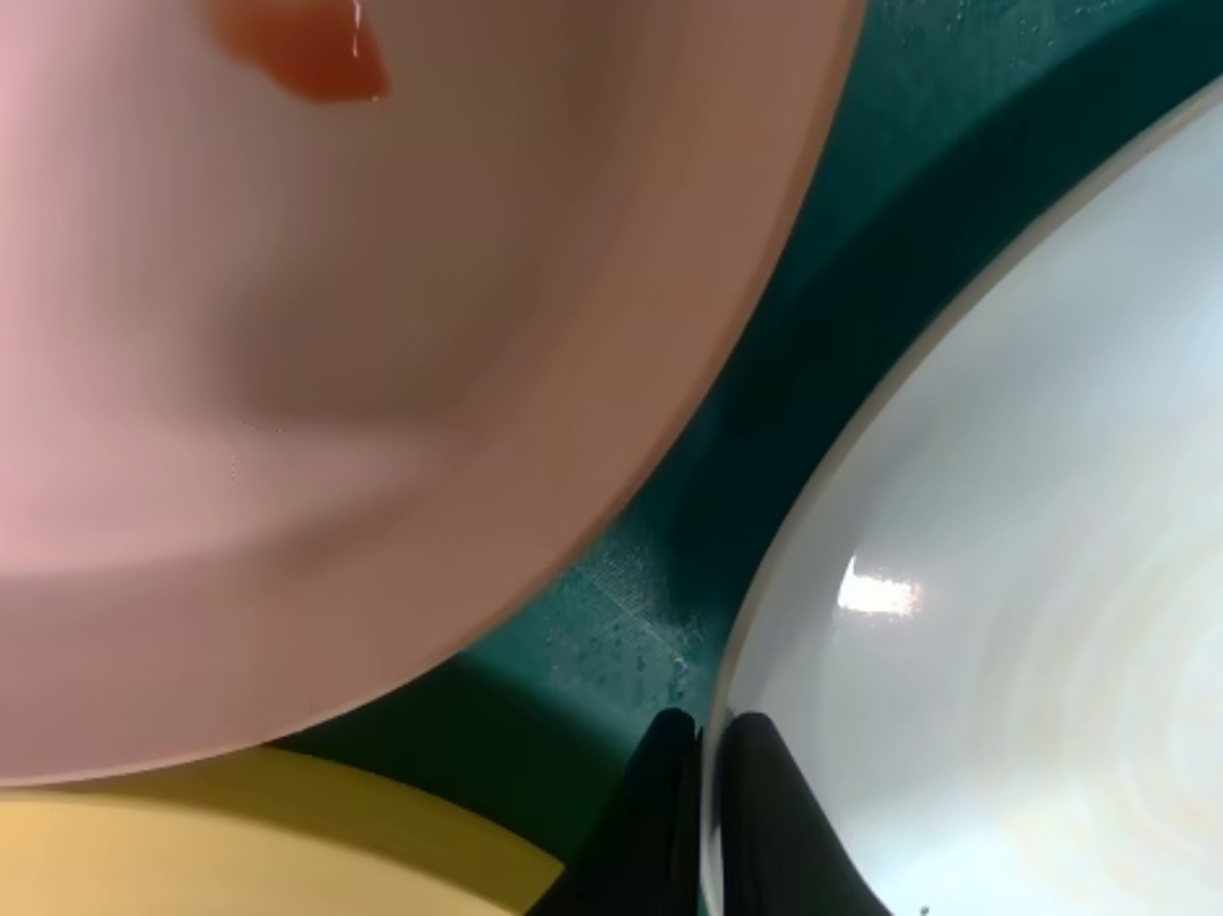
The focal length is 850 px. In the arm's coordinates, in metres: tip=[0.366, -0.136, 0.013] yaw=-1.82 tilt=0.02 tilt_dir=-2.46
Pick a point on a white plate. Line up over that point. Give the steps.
White plate: at (1138, 638)
Going straight down, the gripper lands at: (704, 653)
Offset right in the image: about 0.055 m
Offset up in the image: about 0.005 m
Image right, in the arm's axes = (cos(yaw), sin(yaw)) = (cos(-1.82), sin(-1.82)) = (-0.247, -0.969)
Image up, in the arm's axes = (-sin(yaw), cos(yaw)) = (0.969, -0.247)
Move = offset right * image right + offset up * image up = 0.055 * (-0.247, -0.969) + 0.005 * (0.969, -0.247) = (-0.009, -0.055) m
Goal = tip + move = (0.366, -0.136) + (-0.009, -0.055) = (0.357, -0.191) m
Length of the move = sqrt((-0.009)^2 + (-0.055)^2) = 0.056 m
Lined up before moving (within 0.02 m)? 0.056 >= 0.02, so no
